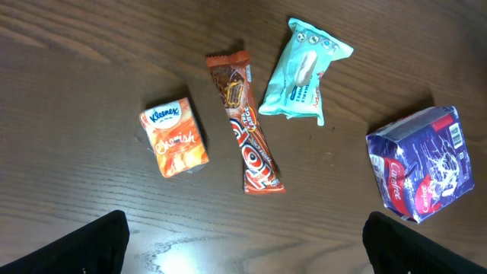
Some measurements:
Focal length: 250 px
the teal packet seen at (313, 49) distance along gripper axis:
22.8 centimeters.
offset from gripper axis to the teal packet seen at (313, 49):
7.8 centimeters to the right, 3.9 centimeters up.
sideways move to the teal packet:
7.8 centimeters to the right.
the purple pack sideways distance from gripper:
22.6 centimeters to the right.
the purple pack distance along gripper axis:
20.2 centimeters.
